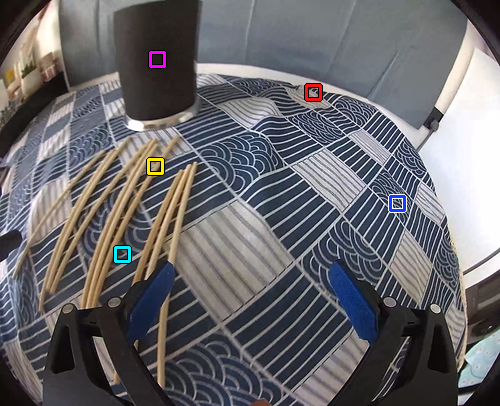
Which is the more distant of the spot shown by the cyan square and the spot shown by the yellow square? the spot shown by the yellow square
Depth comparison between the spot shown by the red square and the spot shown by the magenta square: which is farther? the spot shown by the red square
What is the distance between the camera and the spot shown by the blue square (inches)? 8.0 inches
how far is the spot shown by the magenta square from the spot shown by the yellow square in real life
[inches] 4.7 inches
